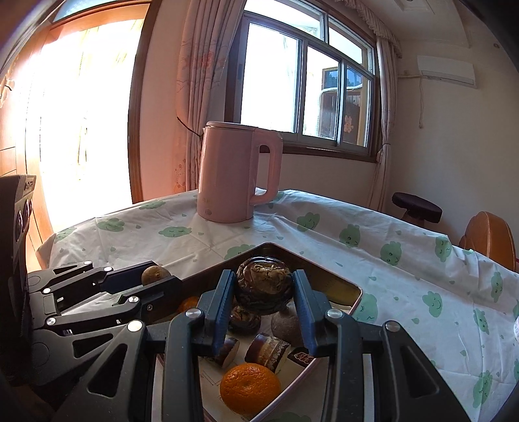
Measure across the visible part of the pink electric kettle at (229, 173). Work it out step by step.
Physical size ~ 17.8 cm
Edges: (199, 170), (280, 178)
Size in pixels = sqrt((280 - 199)**2 + (178 - 170)**2) = 81 px
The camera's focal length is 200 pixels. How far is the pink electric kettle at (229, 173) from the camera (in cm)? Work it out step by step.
Distance = focal length * physical size / size in pixels = 200 * 17.8 / 81 = 44.0 cm
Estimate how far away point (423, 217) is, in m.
1.453
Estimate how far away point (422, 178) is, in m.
1.727
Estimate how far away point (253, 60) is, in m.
1.013
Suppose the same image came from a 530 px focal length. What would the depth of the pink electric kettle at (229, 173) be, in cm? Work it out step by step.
Distance = focal length * physical size / size in pixels = 530 * 17.8 / 81 = 116.5 cm
